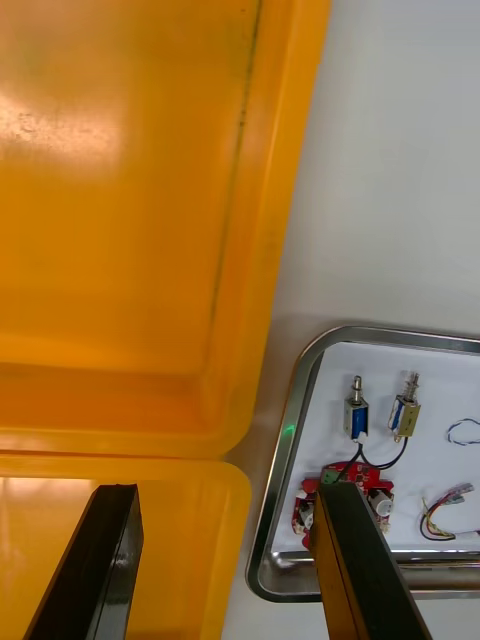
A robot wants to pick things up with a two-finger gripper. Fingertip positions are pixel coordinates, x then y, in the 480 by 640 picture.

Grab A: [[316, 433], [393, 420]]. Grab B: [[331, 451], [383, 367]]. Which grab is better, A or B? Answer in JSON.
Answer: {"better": "B", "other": "blocked"}

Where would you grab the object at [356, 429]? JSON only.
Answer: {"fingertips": [[330, 416], [377, 404]]}

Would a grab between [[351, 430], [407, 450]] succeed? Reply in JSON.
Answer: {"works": false, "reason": "slips"}

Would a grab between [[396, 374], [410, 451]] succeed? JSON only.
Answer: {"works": true}

